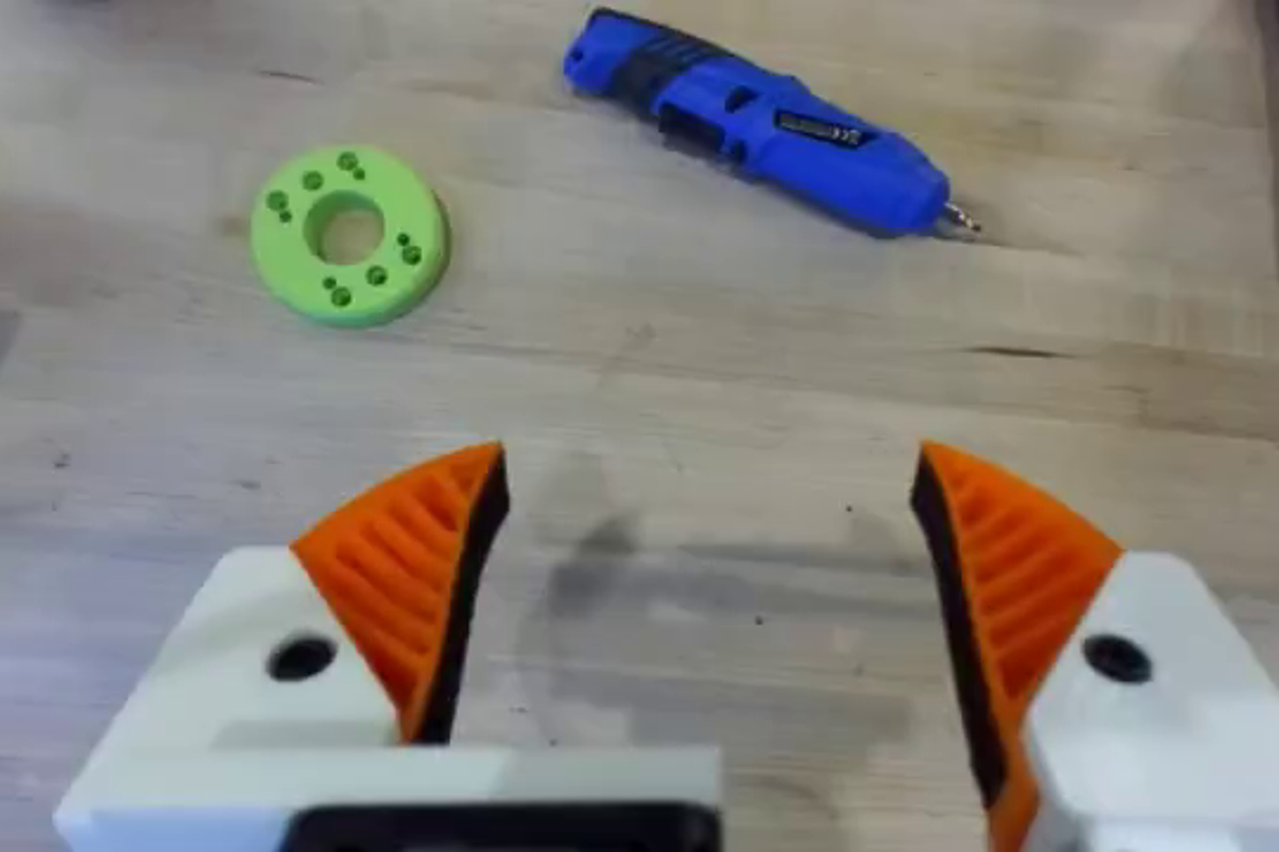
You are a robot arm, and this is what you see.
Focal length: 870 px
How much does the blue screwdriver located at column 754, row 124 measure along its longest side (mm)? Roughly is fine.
237 mm
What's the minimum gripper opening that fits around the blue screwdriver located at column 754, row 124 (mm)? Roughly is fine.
56 mm
